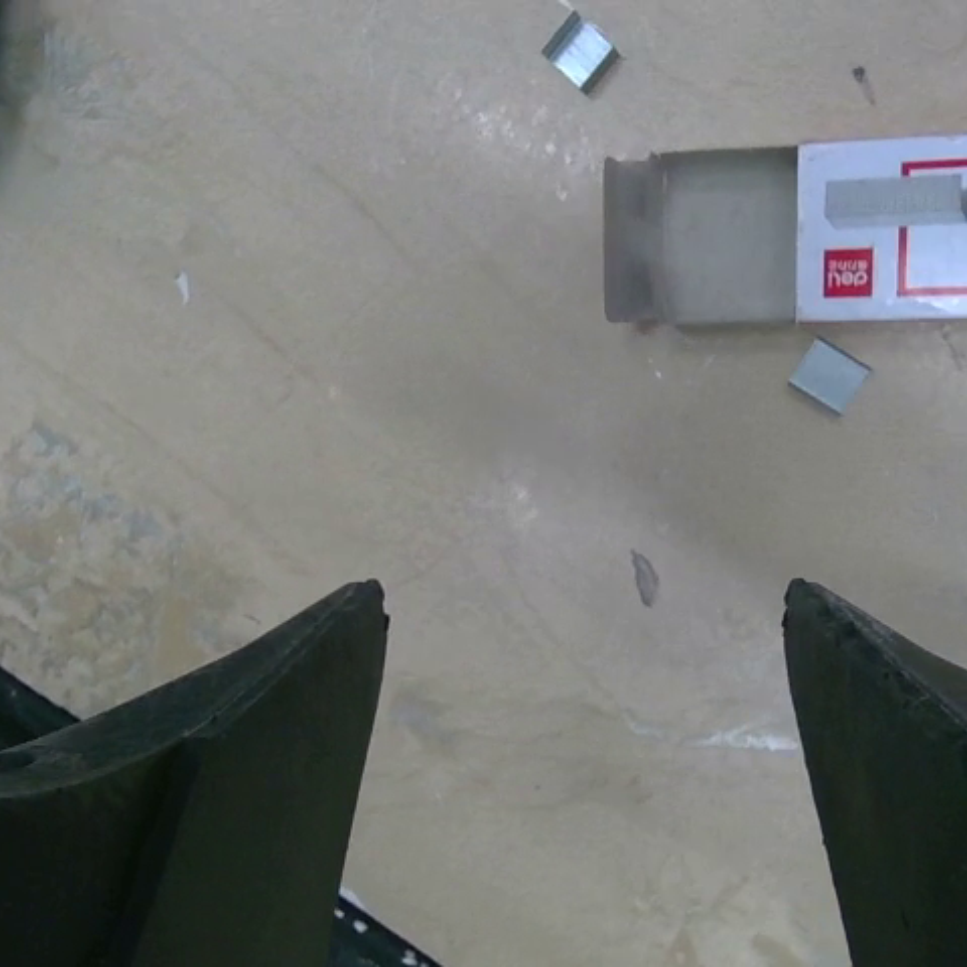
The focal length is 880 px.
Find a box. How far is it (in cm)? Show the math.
Location: (953, 226)
Edges: (877, 139), (884, 316)
Size in pixels = √((884 − 877)² + (316 − 139)²) = 177 px
Real size ≈ 3.6 cm
Distance from the camera = focal length × real size ÷ size in pixels = 880 × 3.6 ÷ 177 = 17.9 cm
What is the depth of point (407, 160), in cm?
21.4
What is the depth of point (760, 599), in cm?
21.7
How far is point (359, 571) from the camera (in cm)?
24.1
